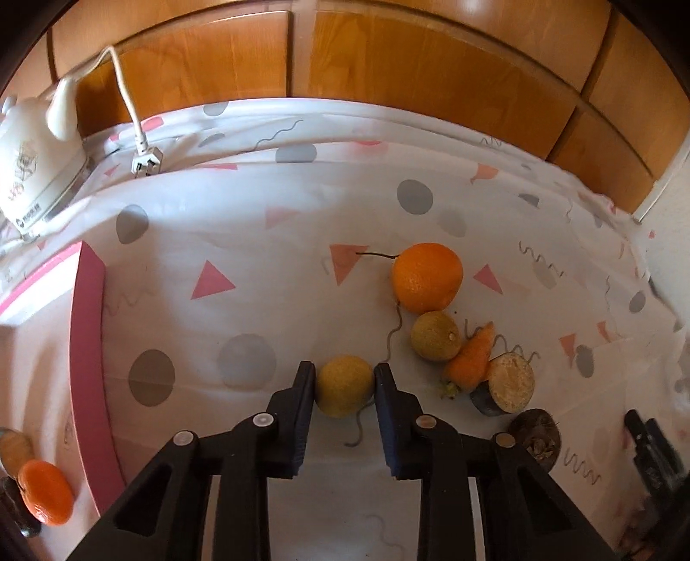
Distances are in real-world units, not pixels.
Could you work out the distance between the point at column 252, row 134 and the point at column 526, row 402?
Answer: Approx. 12.0 inches.
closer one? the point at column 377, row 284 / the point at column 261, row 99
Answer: The point at column 377, row 284.
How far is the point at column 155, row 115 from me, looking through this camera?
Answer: Approx. 8.0 inches.
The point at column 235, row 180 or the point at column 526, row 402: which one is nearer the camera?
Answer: The point at column 526, row 402.
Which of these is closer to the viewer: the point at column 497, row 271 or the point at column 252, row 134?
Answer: The point at column 497, row 271.
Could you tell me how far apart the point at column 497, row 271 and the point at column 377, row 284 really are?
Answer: Approx. 3.9 inches.
